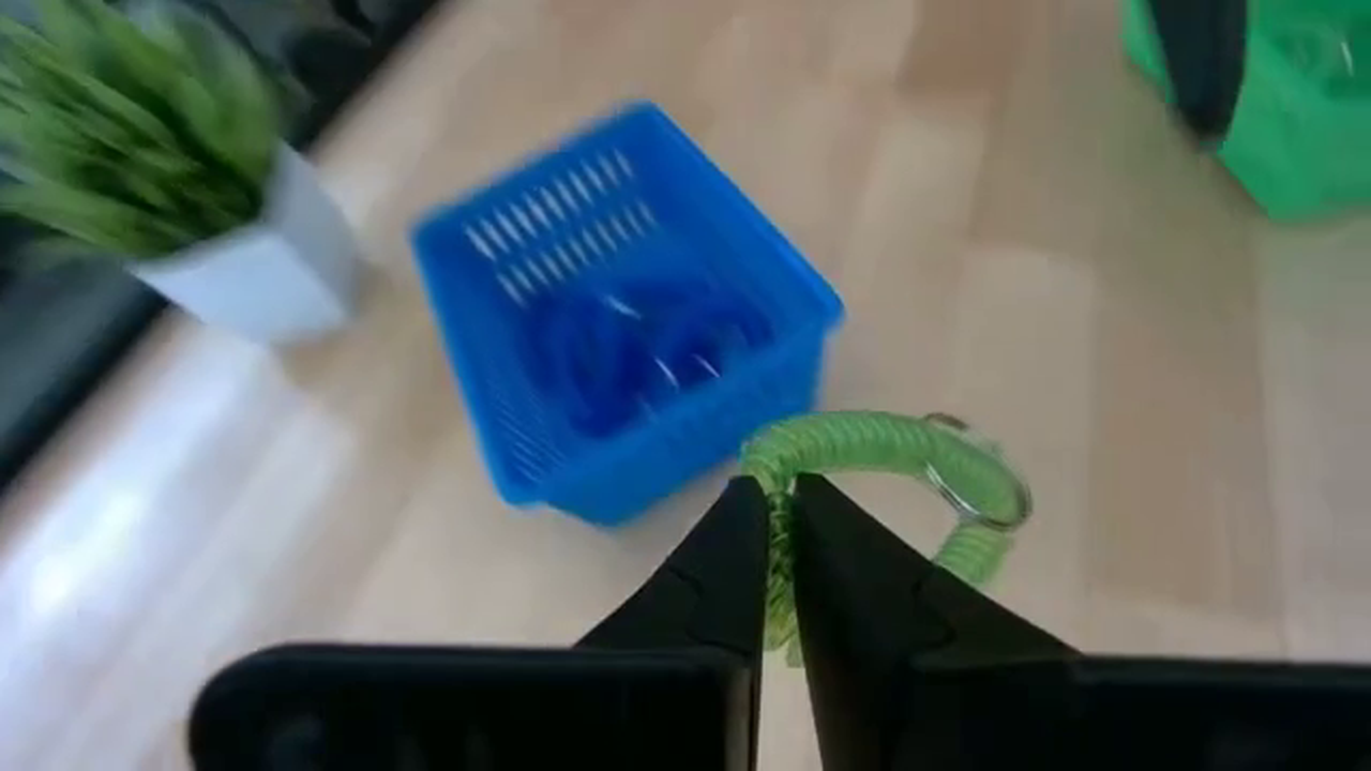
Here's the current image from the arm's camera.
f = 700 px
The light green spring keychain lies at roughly 12 cm from the camera.
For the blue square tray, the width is 12 cm.
